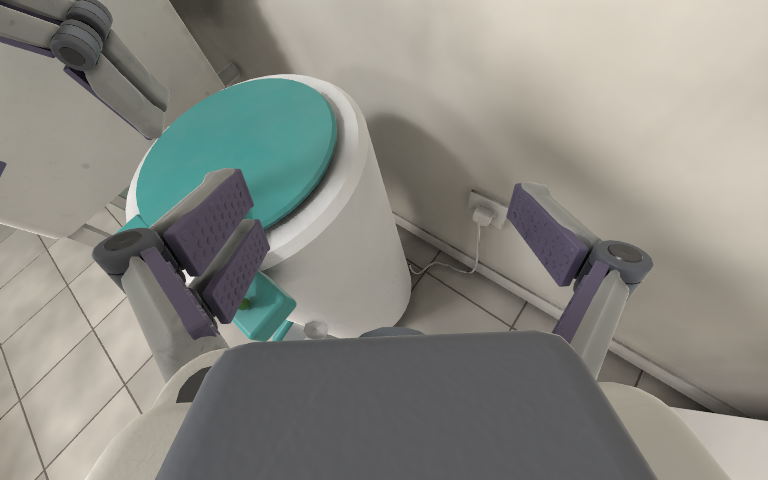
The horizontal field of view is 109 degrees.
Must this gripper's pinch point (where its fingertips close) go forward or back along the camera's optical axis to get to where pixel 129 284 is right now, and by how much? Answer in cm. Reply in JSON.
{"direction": "back", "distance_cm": 6.1}

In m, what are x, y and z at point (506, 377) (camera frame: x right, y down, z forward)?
(0.009, 0.010, 0.020)

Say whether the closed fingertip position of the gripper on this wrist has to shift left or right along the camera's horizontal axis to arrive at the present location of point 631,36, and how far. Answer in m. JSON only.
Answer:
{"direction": "right", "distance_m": 0.218}

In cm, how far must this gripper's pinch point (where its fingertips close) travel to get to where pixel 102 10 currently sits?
19.1

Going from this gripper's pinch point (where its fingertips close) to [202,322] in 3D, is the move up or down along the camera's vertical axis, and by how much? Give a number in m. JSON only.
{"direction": "down", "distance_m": 0.033}

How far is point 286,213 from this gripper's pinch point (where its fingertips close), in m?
0.19

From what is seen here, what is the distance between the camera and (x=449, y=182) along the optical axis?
59.8 centimetres

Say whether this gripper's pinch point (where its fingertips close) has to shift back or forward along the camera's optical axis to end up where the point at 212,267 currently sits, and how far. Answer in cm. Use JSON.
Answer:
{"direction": "back", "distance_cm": 2.6}

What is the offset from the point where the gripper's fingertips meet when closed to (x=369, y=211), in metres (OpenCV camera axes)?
(-0.019, -0.022, 0.238)

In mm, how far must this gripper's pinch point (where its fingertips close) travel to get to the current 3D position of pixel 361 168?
204

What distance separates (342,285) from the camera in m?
0.42

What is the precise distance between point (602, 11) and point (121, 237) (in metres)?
0.37

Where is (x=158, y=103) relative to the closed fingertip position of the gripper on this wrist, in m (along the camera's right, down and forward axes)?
(-0.153, -0.076, 0.055)

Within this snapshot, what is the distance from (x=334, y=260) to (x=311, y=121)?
0.575 ft

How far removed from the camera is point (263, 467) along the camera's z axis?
1.7 centimetres

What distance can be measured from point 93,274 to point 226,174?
1.58 m

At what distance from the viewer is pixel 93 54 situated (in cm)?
13.9

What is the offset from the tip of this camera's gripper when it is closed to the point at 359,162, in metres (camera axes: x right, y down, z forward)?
(-0.029, -0.075, 0.191)

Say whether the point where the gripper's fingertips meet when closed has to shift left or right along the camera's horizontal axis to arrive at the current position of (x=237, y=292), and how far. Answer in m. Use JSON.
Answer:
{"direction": "left", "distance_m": 0.059}

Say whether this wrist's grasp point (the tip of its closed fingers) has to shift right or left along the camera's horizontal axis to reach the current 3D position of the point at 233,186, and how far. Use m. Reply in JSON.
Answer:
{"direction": "left", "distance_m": 0.061}
